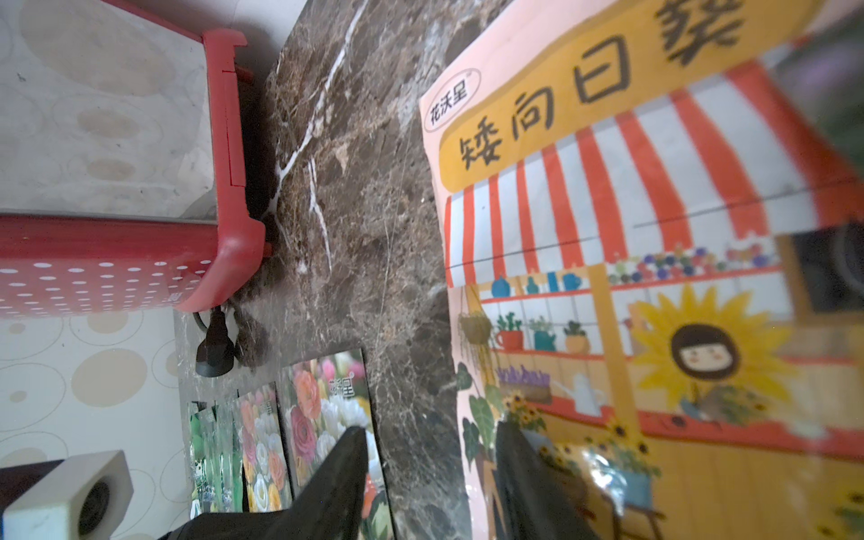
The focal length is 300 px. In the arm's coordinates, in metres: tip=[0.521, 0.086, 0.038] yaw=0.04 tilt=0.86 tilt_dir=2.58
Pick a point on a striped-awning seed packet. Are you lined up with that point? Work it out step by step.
Striped-awning seed packet: pixel (608, 234)
Spot straight below the gripper: (469, 418)
Gap right in the image: about 0.044 m
Gap up in the image: about 0.059 m
Image right, in the arm's axes = (cos(yaw), sin(yaw)) = (cos(0.04), sin(0.04)) = (0.999, 0.040)
Image up, in the arm's axes = (-sin(yaw), cos(yaw)) = (-0.040, 0.999)
Move = gap right * image right + gap up * image up = 0.044 * (0.999, 0.040) + 0.059 * (-0.040, 0.999) = (0.042, 0.061) m
Target = tip + move = (0.521, 0.086) + (0.042, 0.061) = (0.563, 0.147) m
Distance to move = sqrt(0.042^2 + 0.061^2) = 0.074 m
Lined up (within 0.02 m)? 0.074 >= 0.02, so no
